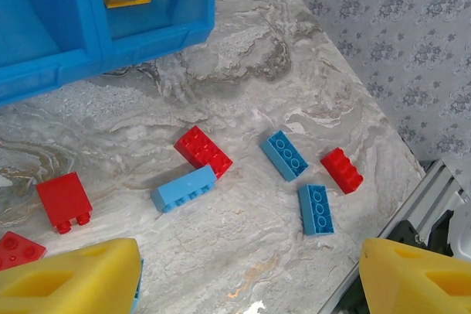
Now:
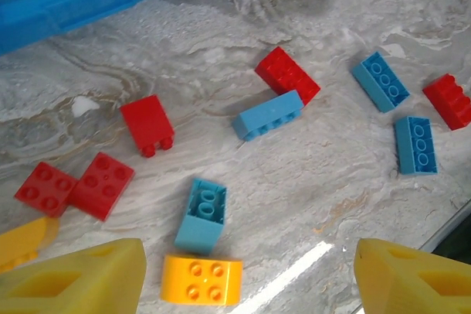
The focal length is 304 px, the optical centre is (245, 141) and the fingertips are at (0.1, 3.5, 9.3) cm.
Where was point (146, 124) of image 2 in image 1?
[63, 201]
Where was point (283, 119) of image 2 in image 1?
[199, 191]
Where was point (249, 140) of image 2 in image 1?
[167, 211]
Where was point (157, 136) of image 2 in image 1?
[73, 213]
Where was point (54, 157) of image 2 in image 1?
out of view
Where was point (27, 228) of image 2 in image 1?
out of view
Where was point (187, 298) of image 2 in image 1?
out of view
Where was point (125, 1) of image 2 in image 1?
[50, 84]
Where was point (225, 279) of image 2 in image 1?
out of view
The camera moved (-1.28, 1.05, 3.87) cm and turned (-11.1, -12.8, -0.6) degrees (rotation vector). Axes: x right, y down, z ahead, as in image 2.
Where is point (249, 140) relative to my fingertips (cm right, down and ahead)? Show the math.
Match in image 1: (167, 211)
Lens distortion: small
Corrected for the turn = (167, 211) rotated by (11.1, 12.8, 0.6) degrees = (237, 149)
Shift in x = 237 − 249 = -12 px
Pixels from centre = 237 − 245 = -8 px
Depth = (focal length × move right − pixels from centre × move ahead) ÷ shift = (304 × (-1.28) − (-8) × 3.87) ÷ (-12) = (-389.12 − (-30.96)) ÷ (-12) = -358.16 ÷ (-12) = 29.8 cm
Right of the camera = (x − centre x) × depth ÷ focal length = (249 − 245) × 29.8 ÷ 304 = 0.4 cm
Down from the camera = (y − centre y) × depth ÷ focal length = (140 − 141) × 29.8 ÷ 304 = -0.1 cm
Offset = (right, down, depth) − fingertips = (0.4, -0.1, 29.8) − (0.1, 3.5, 9.3) = (0.3, -3.6, 20.5) cm
Between the fingers? no
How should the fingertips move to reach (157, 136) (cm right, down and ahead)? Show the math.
Match in image 1: (73, 213)
Lens distortion: small, but the parallax is too slight for a reliable depth
Estimated depth ≈ 24.5 cm
Right of the camera = (x − centre x) × depth ÷ focal length = (157 − 245) × 24.5 ÷ 304 = -7.1 cm
Down from the camera = (y − centre y) × depth ÷ focal length = (136 − 141) × 24.5 ÷ 304 = -0.4 cm
Offset = (right, down, depth) − fingertips = (-7.1, -0.4, 24.5) − (0.1, 3.5, 9.3) = (-7.2, -3.9, 15.2) cm
Between the fingers? no
